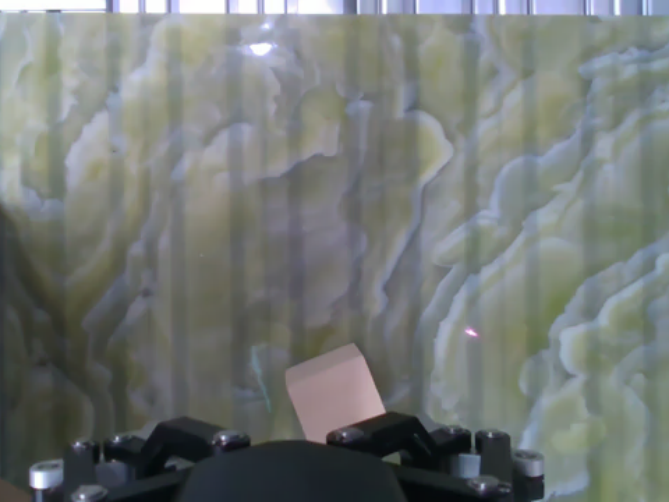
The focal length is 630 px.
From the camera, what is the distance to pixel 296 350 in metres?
0.425

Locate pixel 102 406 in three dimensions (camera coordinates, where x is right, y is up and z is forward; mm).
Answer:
(-155, -104, 416)

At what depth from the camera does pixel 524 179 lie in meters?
0.434

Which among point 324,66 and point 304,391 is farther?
point 324,66

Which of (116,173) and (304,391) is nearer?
(304,391)

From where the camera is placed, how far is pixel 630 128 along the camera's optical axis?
0.439 metres

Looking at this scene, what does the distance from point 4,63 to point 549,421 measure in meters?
0.437

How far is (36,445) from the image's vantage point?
41.3cm

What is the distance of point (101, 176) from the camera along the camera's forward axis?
41.4cm

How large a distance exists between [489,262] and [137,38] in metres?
0.281

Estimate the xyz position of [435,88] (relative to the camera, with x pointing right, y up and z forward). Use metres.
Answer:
(0.068, 0.110, 0.429)

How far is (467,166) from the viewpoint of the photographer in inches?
16.97

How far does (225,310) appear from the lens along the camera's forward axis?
0.421 m

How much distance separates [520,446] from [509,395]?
0.035 meters

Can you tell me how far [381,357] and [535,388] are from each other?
0.348 ft

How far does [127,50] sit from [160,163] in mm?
78

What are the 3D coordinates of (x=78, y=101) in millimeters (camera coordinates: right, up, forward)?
(-171, 100, 413)

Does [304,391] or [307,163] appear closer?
[304,391]

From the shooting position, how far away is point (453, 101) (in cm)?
43.0

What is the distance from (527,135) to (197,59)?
0.750 ft

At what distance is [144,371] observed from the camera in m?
0.417
